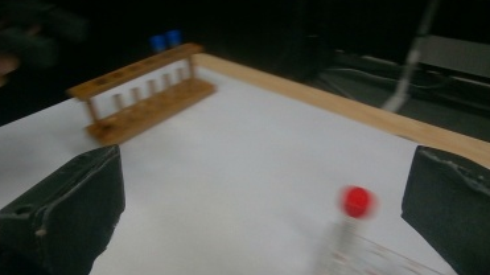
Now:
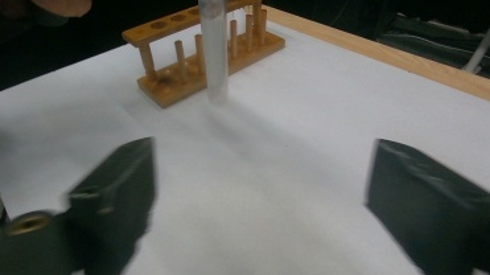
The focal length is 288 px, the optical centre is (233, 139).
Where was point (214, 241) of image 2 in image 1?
[143, 258]
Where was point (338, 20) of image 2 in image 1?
[284, 59]
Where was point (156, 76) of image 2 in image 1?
[100, 123]
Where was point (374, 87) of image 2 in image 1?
[286, 122]
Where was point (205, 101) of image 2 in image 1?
[144, 142]
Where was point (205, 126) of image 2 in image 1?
[143, 163]
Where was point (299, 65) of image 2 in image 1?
[227, 106]
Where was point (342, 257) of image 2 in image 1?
[245, 259]
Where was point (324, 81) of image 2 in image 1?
[246, 119]
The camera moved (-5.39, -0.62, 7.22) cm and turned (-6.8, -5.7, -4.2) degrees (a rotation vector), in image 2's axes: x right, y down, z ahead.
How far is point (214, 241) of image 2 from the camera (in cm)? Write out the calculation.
In image 1: (143, 258)
Lens distortion: small
Corrected for the turn = (143, 258) rotated by (6.8, 5.7, 4.2) degrees = (170, 212)
Parallax in x = 170 - 214 = -44 px
Pixels from centre = 170 - 233 = -63 px
Depth = (focal length * move right - pixels from centre * move ahead) / parallax = (288 * (-5.39) - (-63) * 7.22) / (-44) = (-1552.32 - (-454.86)) / (-44) = -1097.46 / (-44) = 24.9 cm
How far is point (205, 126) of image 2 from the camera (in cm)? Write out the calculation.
In image 1: (143, 163)
Lens distortion: small
Corrected for the turn = (143, 163) rotated by (6.8, 5.7, 4.2) degrees = (173, 123)
Parallax in x = 173 - 205 = -32 px
Pixels from centre = 173 - 233 = -60 px
Depth = (focal length * move right - pixels from centre * move ahead) / parallax = (288 * (-5.39) - (-60) * 7.22) / (-32) = (-1552.32 - (-433.2)) / (-32) = -1119.12 / (-32) = 35.0 cm
